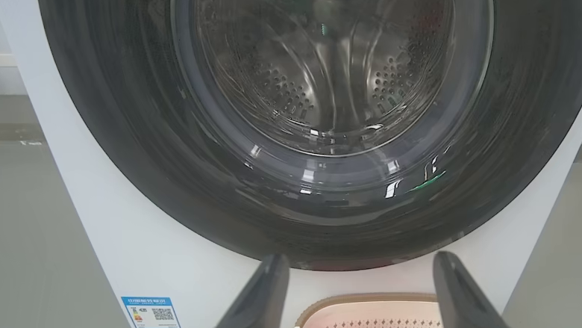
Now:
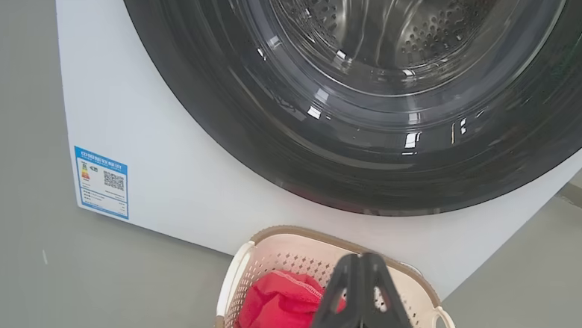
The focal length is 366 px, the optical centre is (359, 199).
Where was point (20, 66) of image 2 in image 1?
[56, 236]
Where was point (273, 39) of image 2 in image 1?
[254, 148]
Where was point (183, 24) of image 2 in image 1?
[169, 166]
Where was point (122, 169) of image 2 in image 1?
[166, 301]
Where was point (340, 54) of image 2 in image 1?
[315, 132]
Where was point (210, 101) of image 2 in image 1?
[215, 219]
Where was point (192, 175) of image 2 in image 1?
[225, 284]
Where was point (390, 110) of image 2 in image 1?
[373, 164]
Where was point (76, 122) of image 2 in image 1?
[113, 275]
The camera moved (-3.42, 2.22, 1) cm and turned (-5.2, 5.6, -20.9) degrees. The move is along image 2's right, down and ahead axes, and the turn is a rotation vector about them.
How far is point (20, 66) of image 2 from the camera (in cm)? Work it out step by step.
In image 1: (56, 236)
Lens distortion: too large to triangulate
Depth by eye ~ 68.7 cm
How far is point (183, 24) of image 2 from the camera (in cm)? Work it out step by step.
In image 1: (169, 166)
Lens distortion: small
Corrected for the turn = (169, 166) rotated by (5.2, -5.6, 20.9) degrees = (150, 52)
Disparity in x = 150 - 183 = -33 px
Pixels from centre = 150 - 359 = -209 px
Depth = (focal length * move right - pixels from centre * move ahead) / disparity = (366 * (-3.42) - (-209) * 1) / (-33) = (-1251.72 - (-209)) / (-33) = -1042.72 / (-33) = 31.6 cm
